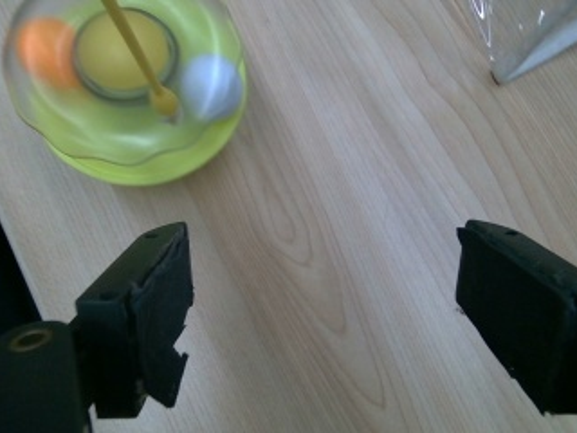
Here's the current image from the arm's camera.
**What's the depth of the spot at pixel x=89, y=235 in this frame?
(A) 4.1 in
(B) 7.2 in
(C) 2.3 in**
(B)

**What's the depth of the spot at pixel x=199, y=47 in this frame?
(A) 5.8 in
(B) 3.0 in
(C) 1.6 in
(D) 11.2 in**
(A)

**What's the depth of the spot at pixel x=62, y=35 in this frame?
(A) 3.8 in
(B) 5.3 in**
(B)

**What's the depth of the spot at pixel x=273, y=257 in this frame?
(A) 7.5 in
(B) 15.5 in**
(A)

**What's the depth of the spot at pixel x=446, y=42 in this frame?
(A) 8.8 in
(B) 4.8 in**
(A)

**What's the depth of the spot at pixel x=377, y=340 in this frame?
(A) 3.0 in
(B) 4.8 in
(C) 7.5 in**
(C)

